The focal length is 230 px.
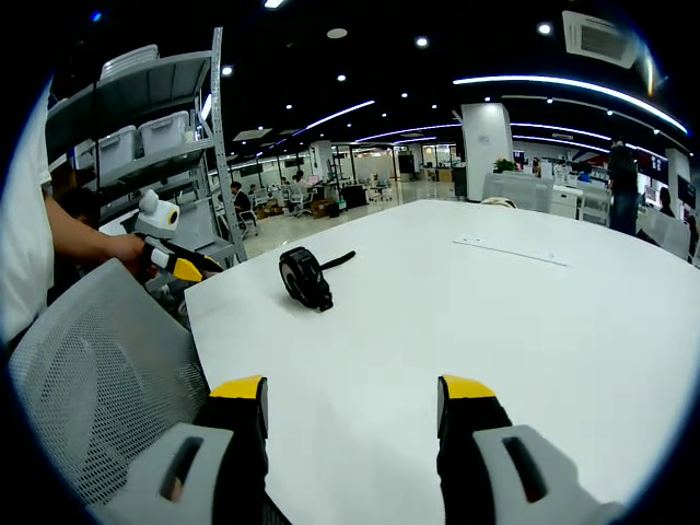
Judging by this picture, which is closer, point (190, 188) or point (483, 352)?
point (483, 352)

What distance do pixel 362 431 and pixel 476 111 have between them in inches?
234.98

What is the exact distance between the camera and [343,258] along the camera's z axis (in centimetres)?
50.8

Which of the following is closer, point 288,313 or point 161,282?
point 288,313

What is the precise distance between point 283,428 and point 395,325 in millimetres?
185

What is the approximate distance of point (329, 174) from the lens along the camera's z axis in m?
5.572

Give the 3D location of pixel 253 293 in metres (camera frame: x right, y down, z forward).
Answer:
(-0.202, 0.047, 0.432)

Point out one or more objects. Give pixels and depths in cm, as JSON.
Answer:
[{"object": "tape measure", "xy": [304, 277], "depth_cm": 34.0}]

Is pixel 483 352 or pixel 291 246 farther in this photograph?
pixel 291 246

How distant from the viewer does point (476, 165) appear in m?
4.328

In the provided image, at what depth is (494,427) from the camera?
5.4 cm

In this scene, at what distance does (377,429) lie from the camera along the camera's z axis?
0.163 metres

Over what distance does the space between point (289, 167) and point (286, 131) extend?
3.422 feet

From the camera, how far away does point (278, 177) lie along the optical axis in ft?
18.463

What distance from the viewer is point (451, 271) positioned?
1.315 feet

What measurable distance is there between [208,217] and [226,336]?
40.55 inches

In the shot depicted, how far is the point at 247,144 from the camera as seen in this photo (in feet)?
16.815

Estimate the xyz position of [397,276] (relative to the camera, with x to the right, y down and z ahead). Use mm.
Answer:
(79, 11, 415)
